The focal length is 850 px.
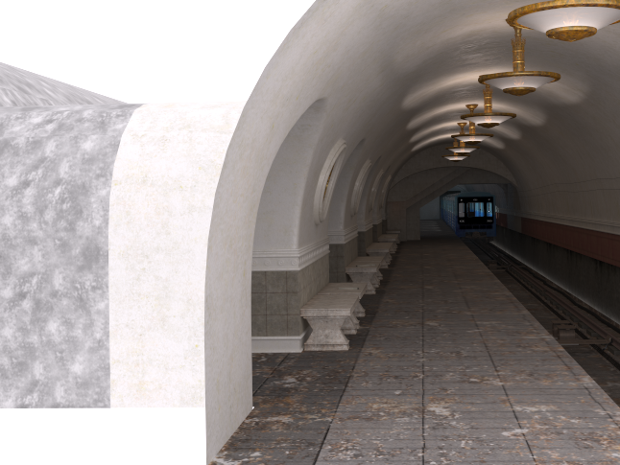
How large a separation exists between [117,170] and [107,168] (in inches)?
4.1

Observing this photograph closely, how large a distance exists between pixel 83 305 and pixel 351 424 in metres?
2.65

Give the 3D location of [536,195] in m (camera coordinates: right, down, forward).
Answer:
(7.89, -1.29, 29.11)

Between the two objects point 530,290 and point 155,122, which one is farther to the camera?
point 530,290

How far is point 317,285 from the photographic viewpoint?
12.0m

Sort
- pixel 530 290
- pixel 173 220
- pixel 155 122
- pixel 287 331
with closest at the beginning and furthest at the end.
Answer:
pixel 173 220
pixel 155 122
pixel 287 331
pixel 530 290

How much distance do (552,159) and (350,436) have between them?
58.4 feet

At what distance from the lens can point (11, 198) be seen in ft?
25.8

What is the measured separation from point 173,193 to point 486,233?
39796 millimetres

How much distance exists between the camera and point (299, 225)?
10.3m

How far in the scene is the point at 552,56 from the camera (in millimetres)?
12492

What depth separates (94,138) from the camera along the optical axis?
808 centimetres

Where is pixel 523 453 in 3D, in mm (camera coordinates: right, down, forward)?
(1505, 1555, 5980)

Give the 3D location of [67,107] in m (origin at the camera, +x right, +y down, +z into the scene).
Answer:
(-2.43, -1.26, 8.70)

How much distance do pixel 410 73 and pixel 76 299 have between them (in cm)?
628

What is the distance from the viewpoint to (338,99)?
939cm

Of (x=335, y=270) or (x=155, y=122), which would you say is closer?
(x=155, y=122)

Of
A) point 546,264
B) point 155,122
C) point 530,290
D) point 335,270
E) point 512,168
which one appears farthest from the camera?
point 512,168

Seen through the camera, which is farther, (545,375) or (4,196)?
(545,375)

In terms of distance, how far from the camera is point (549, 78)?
1000cm

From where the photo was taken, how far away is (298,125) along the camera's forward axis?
949cm

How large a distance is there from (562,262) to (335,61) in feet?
62.4

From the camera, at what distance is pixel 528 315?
41.8 ft
